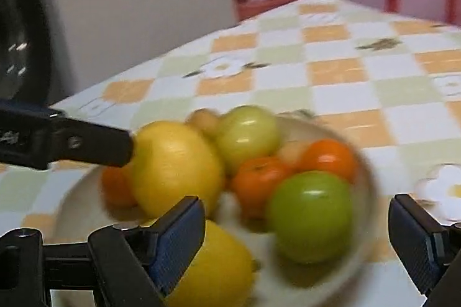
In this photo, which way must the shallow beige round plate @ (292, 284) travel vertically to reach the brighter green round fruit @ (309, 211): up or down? up
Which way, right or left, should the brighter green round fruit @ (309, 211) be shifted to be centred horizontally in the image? left
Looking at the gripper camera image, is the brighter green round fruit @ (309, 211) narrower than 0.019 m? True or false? False
